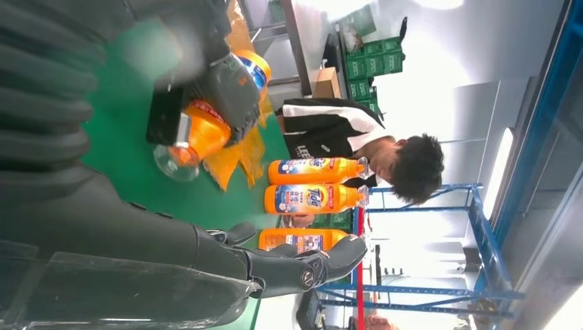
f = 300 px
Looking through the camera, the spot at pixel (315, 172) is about 0.948 m away.
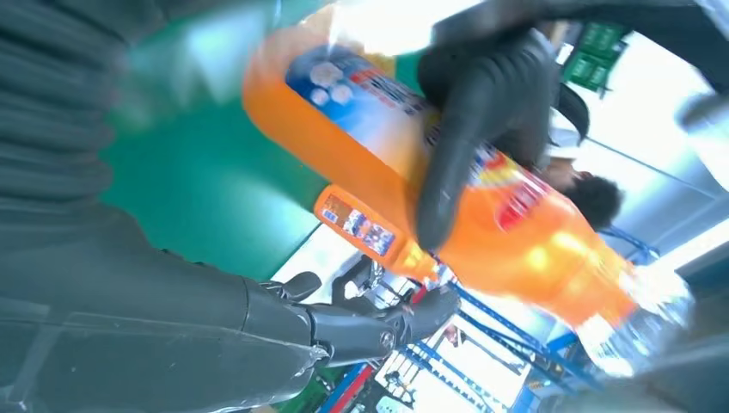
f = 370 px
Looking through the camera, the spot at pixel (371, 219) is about 0.777 m away.
